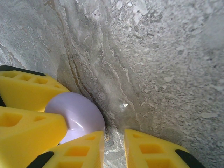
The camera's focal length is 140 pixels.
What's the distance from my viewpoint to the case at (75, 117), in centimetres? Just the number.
8.6
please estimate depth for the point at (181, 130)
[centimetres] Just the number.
6.9
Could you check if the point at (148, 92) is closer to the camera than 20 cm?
Yep.
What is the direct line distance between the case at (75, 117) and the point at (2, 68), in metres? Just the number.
0.083
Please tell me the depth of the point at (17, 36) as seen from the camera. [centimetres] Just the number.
16.3
